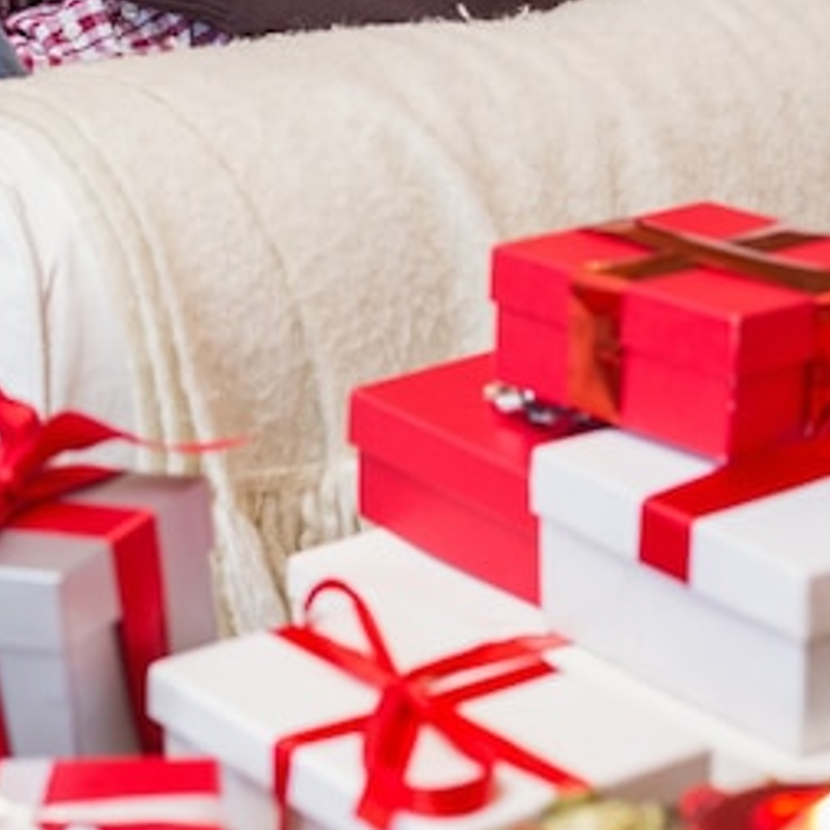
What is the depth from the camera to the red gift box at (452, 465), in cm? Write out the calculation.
Edge pixels: (357, 390), (535, 605)
Real size parallel to the image plane ≈ 13.6 cm
Size in the image = √((535 - 357)² + (605 - 390)²) = 279 px
Focal length ≈ 2700 px
Distance from the camera = focal length × real size / size in the image = 2700 × 13.6 / 279 = 131.6 cm
